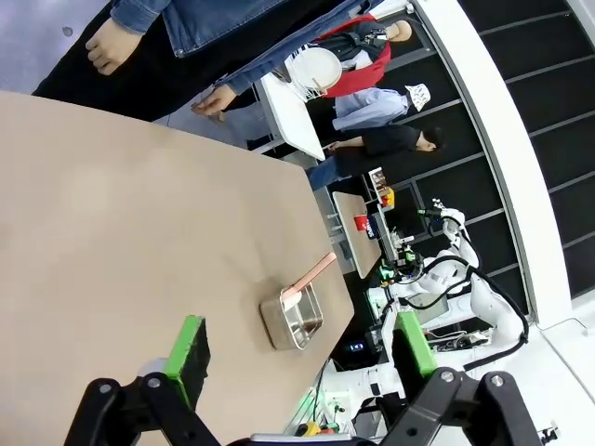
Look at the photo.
Prompt: Compare the depth of pixel x=33, y=42 and pixel x=185, y=388. Which is farther?
Response: pixel x=33, y=42

Prompt: Compare the depth of pixel x=541, y=421 and pixel x=548, y=283. Which is farther?
Response: pixel x=548, y=283

Prompt: Compare the depth of pixel x=468, y=72 and pixel x=237, y=132. Which is farther?
Response: pixel x=468, y=72

Prompt: Tell me how far into the scene pixel x=232, y=191 sits, measured from the camera. (in m)
Response: 0.71 meters

Prompt: Estimate the real-world distance between pixel x=185, y=388 and pixel x=232, y=191. (in m)
Response: 0.63 meters

Prompt: what is distance between pixel x=548, y=283 and pixel x=237, y=132
(in m)
Response: 4.32 meters

